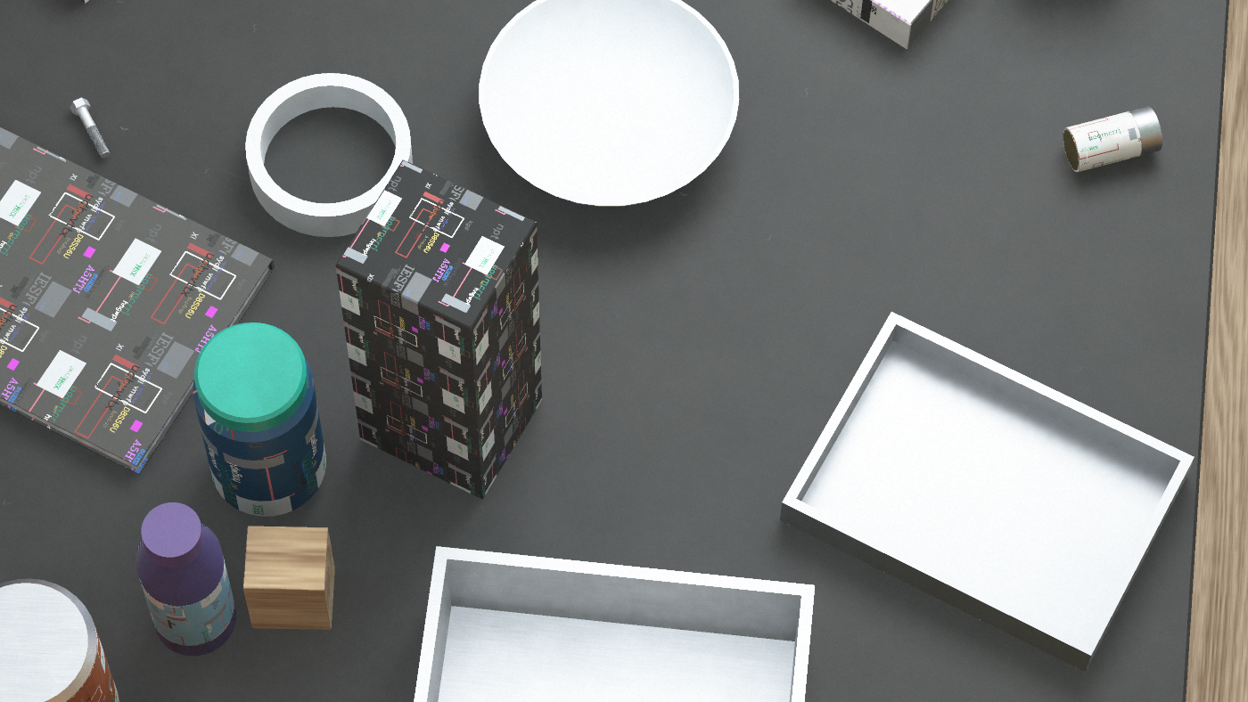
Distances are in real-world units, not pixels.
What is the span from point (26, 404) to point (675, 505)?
35.6cm

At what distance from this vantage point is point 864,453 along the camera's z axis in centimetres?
189.7

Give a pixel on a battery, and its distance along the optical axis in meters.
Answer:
(1112, 139), 1.961 meters

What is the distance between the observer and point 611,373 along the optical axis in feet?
6.30

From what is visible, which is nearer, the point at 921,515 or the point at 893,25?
the point at 921,515

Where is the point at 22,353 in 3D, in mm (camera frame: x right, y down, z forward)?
(-328, 1, 1910)

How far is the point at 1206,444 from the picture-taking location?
2.95 m

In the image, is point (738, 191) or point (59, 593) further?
point (738, 191)

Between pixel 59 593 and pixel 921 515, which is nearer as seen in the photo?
pixel 59 593

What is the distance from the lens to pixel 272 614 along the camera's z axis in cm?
183.4

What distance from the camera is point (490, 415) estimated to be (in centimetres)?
181.8

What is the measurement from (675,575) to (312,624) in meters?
0.20

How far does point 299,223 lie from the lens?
6.390ft

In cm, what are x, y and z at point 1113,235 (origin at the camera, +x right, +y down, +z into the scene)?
(27.5, -6.5, 196.1)

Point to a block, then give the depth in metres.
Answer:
(289, 577), 1.806 metres

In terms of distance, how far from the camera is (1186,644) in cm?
185.3

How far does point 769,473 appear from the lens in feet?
6.22

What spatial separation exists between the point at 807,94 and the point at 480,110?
0.19 meters

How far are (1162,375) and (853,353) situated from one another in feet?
0.56
